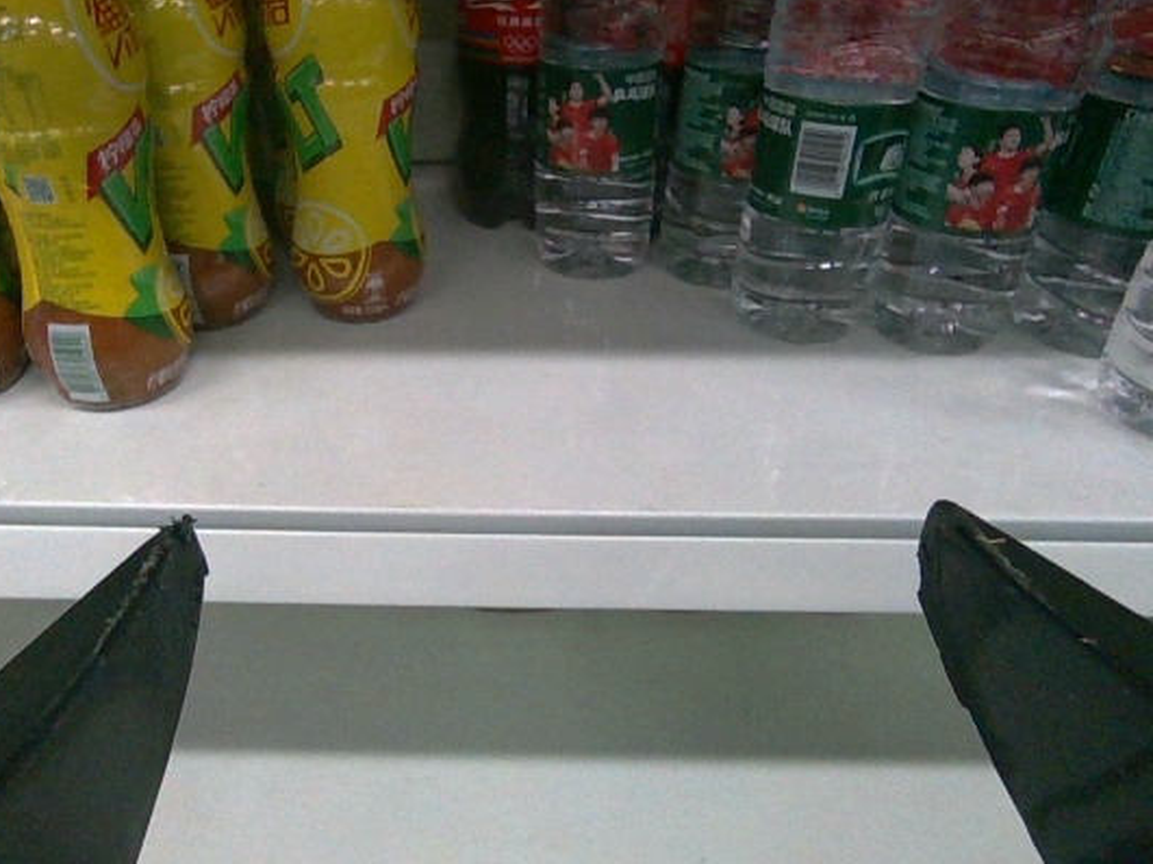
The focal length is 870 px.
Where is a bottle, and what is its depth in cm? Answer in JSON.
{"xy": [856, 1], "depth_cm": 34.6}
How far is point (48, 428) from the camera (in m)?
0.359
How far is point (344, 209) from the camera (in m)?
0.404
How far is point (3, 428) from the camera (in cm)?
35.8
